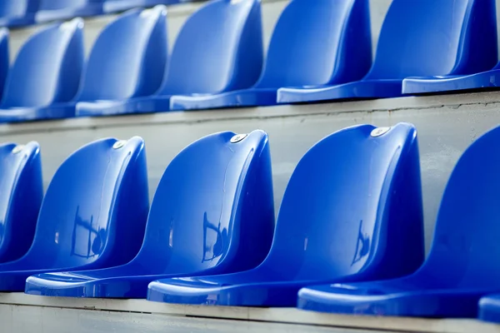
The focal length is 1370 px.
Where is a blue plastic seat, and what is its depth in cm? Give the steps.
Position in the image: (330, 224)
Opposite edges: (150, 299), (417, 164)
Apparent size = sqrt((417 - 150)^2 + (299 - 164)^2) = 299 px
Real size: about 55.0 cm
Distance from the camera = focal length * real size / apparent size = 1370 * 55.0 / 299 = 252.0 cm
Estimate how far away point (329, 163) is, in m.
2.643
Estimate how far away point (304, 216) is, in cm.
262.3
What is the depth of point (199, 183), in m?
2.844
